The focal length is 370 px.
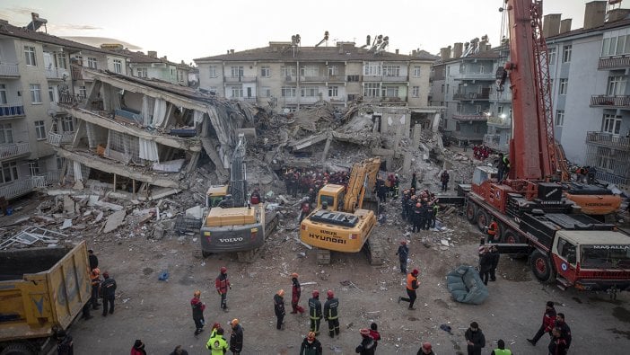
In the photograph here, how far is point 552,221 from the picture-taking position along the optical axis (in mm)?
11977

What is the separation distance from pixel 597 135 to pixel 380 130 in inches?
562

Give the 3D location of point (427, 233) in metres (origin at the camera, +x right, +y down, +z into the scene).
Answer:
(4.92, 2.43, 16.36)

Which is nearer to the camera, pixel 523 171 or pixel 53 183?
pixel 523 171

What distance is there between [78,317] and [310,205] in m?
11.0

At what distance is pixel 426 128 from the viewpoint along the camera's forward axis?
3453cm

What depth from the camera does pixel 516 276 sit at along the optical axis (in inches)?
498

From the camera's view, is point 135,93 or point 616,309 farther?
point 135,93

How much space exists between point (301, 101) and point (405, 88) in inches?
464

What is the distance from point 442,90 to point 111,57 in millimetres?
38872

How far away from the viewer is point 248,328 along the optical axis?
32.4ft

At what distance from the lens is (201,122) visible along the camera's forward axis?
68.1ft

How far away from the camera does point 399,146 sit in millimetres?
26438

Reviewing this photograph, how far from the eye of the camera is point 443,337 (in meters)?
9.51

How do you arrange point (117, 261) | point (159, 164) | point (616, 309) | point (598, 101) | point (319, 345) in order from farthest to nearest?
point (598, 101), point (159, 164), point (117, 261), point (616, 309), point (319, 345)

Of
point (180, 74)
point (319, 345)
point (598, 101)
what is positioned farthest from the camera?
point (180, 74)

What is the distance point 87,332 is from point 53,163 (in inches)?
895

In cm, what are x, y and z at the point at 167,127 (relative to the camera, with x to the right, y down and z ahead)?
(-846, -288, 2148)

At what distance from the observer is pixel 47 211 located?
63.5 feet

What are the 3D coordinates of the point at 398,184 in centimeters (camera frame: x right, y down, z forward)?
(491, 42, 2194)

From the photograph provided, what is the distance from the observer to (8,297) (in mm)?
7863

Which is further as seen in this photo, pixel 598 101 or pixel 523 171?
pixel 598 101

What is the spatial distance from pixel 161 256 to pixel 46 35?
2299 cm
